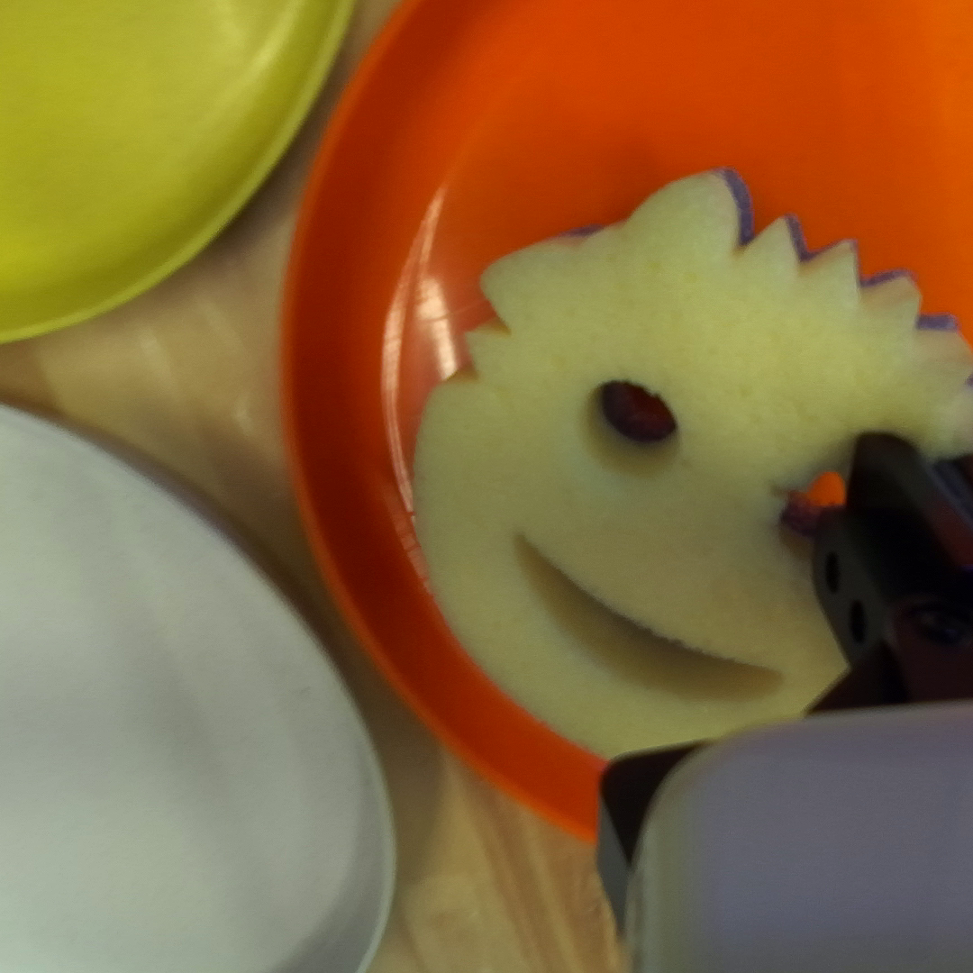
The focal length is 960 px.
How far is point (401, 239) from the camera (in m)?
0.216
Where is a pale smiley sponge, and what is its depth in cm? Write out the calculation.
Position in the image: (614, 559)
Edges: (518, 700), (805, 249)
Size in pixels = sqrt((805 - 518)**2 + (700 - 249)**2) = 535 px
True size ~ 9.6 cm
Distance from the camera = focal length * true size / size in pixels = 960 * 9.6 / 535 = 17.2 cm
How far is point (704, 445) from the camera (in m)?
0.157
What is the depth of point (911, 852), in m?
0.068
